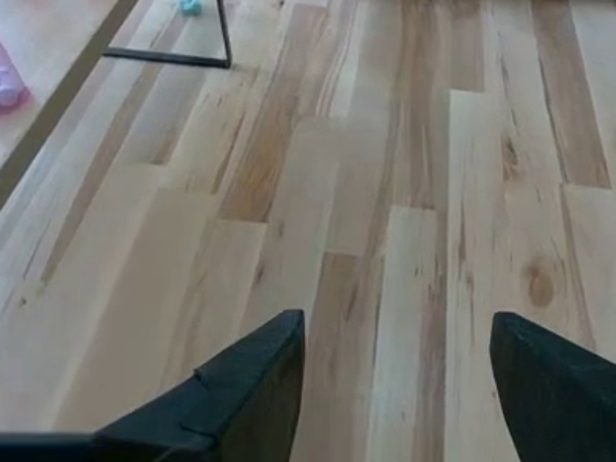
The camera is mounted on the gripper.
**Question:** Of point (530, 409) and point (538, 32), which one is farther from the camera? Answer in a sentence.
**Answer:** The farther one is point (538, 32).

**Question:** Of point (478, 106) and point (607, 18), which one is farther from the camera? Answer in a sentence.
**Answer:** The farther one is point (607, 18).

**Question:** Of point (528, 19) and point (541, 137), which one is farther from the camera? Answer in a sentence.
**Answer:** The farther one is point (528, 19).

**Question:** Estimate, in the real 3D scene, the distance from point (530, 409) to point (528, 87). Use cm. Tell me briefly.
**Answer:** roughly 44.7 cm

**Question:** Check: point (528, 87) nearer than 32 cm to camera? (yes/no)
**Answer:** no

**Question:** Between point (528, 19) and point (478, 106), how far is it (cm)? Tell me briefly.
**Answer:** Estimated: 15.8 cm.

